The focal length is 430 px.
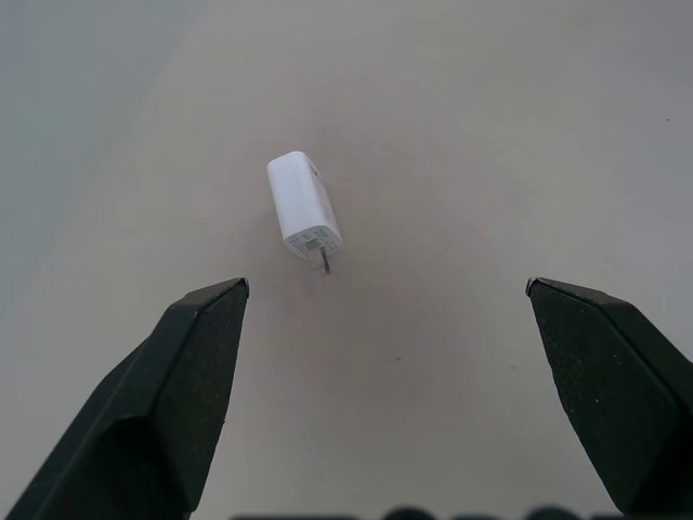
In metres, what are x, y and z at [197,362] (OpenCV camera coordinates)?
(-0.025, 0.017, 0.070)

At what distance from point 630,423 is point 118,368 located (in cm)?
7.9

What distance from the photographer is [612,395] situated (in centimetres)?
7.1

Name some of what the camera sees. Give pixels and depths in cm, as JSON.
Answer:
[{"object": "white charger", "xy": [303, 211], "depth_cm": 18.1}]

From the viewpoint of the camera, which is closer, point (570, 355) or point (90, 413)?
point (90, 413)

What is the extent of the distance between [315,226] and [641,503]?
0.137 m

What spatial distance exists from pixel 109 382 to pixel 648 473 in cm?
8.1

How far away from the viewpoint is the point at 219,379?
3.16 inches

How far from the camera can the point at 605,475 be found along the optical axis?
0.072 metres

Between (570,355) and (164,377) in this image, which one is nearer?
(164,377)

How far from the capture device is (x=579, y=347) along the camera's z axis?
81 mm

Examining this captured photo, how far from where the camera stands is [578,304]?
0.264ft

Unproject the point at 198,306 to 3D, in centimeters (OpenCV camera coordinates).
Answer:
(-2.6, 0.8, 7.6)

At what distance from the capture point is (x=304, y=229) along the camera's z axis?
0.178 m

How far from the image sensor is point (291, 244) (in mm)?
183

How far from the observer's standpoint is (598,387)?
2.94 inches

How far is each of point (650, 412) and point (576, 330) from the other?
22 millimetres
